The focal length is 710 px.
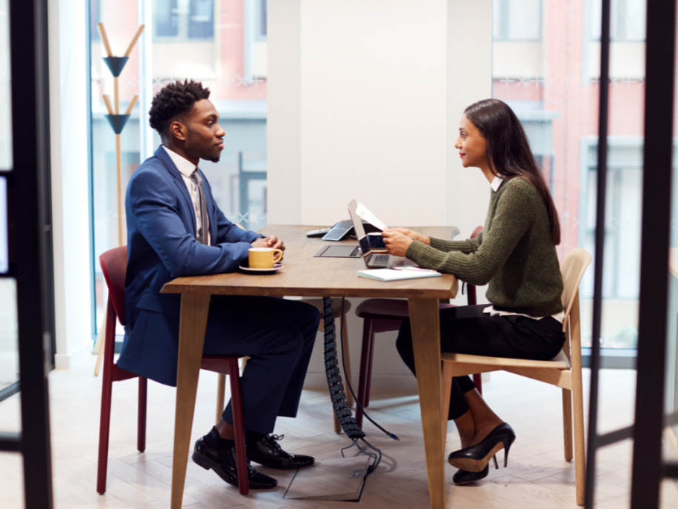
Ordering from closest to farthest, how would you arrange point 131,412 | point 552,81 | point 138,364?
point 138,364, point 131,412, point 552,81

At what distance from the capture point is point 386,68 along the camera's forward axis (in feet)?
10.9

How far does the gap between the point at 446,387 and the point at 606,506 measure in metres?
0.62

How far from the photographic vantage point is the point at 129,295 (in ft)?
7.22

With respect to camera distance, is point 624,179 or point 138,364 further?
point 624,179

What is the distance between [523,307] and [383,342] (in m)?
1.33

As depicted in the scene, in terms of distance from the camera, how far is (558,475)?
243 centimetres

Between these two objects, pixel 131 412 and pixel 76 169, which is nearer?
pixel 131 412

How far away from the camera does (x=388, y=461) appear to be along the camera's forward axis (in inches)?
100.0

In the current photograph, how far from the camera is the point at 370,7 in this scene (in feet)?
10.8

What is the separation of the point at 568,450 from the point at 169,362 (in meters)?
1.44

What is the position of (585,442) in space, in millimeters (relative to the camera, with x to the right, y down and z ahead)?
(790, 602, 2284)

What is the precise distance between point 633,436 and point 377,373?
2.47 metres

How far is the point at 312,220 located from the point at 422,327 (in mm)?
1578

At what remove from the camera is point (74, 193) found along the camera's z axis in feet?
12.5

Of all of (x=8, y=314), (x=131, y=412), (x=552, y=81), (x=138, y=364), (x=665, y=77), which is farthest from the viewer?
(x=552, y=81)

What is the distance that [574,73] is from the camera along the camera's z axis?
12.2 feet

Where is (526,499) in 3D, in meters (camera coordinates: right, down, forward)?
(0.59, 0.77, 2.24)

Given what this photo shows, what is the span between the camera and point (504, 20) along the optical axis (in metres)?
3.69

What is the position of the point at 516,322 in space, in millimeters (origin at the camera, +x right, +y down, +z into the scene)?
(550, 209, 2200)

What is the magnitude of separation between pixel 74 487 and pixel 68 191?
1870 millimetres

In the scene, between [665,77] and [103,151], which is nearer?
[665,77]

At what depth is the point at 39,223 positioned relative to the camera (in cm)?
113
